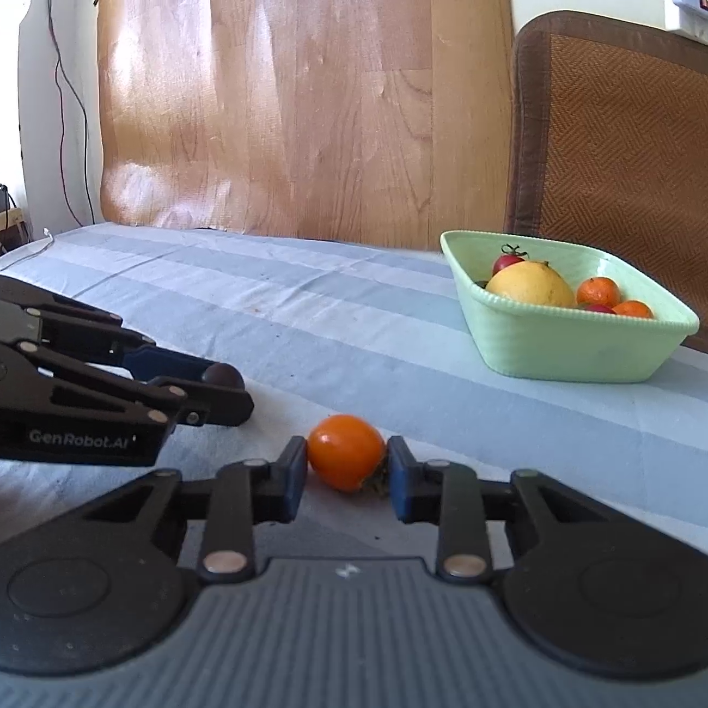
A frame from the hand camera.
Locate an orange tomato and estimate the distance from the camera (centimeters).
column 346, row 451, 13.3 cm
